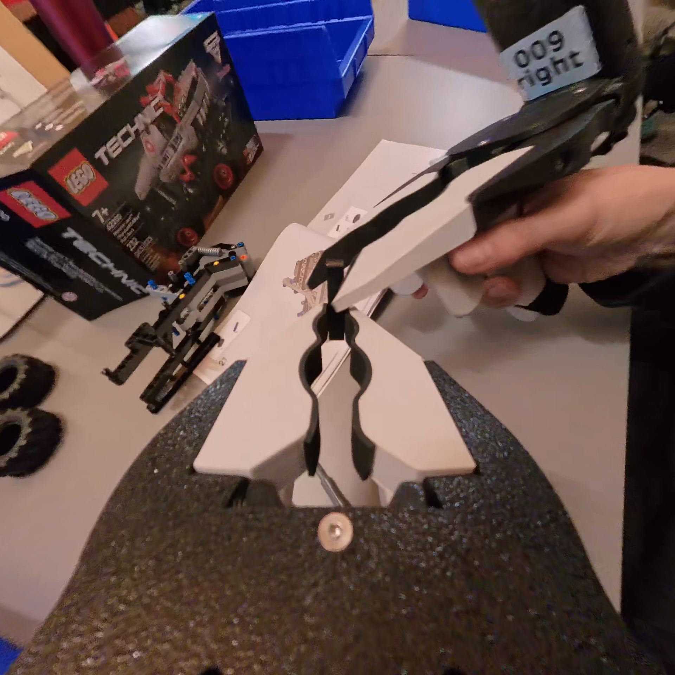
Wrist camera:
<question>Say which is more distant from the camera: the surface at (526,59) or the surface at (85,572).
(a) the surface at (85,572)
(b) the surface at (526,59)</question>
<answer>b</answer>
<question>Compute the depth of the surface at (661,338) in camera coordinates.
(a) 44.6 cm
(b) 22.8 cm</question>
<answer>b</answer>
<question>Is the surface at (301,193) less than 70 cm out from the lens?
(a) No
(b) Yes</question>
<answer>b</answer>
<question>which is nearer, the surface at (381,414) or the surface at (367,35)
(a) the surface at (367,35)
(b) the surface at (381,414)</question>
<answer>b</answer>
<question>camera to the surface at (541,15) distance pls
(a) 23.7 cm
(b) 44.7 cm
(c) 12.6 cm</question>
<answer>c</answer>
